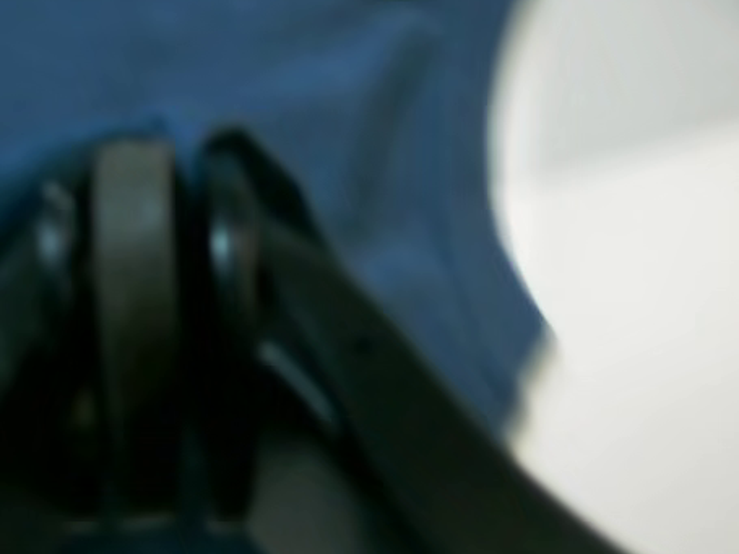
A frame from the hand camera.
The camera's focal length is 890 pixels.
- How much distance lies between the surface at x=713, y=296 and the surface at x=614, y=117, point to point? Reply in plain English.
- The distance is about 0.069 m.
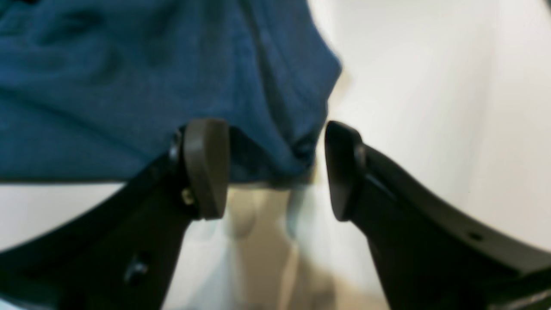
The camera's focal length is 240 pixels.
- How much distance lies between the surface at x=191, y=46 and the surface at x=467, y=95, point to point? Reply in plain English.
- The distance is about 0.157 m.
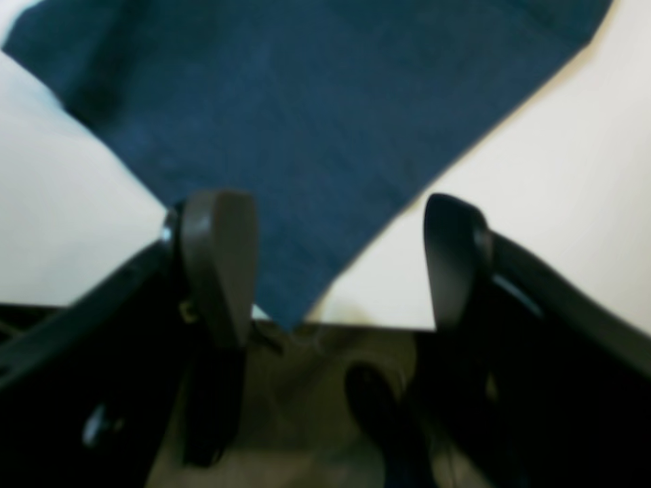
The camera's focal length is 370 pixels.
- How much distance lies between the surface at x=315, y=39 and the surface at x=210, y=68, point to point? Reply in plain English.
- The distance is about 0.048 m.
